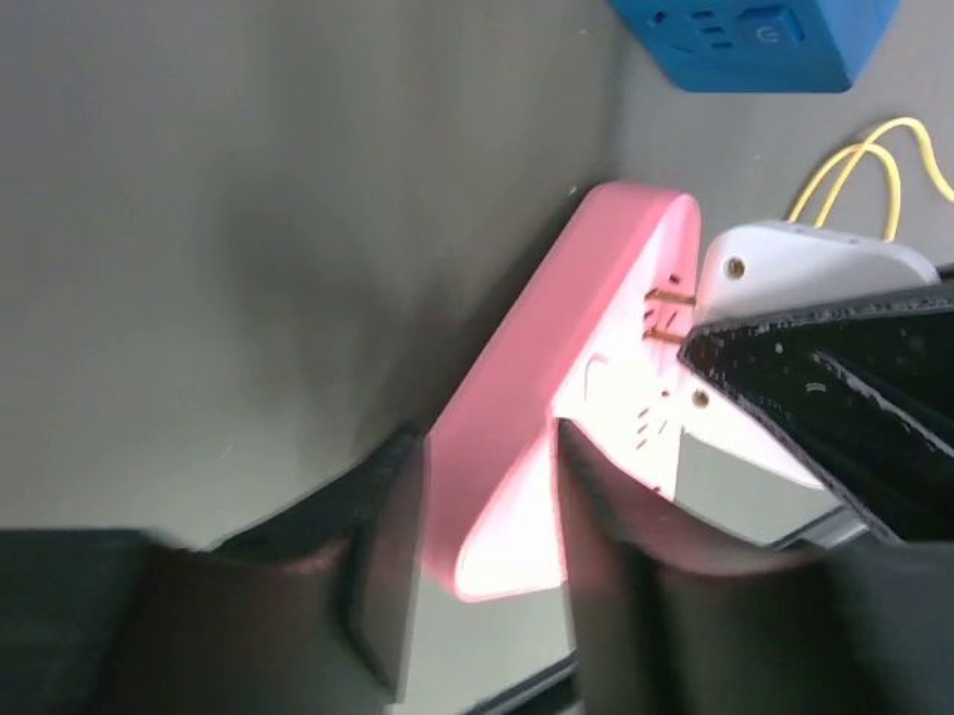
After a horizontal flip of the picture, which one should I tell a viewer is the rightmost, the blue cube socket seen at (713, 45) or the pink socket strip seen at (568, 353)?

the pink socket strip

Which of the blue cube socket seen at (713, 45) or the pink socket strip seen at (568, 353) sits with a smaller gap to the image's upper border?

the blue cube socket

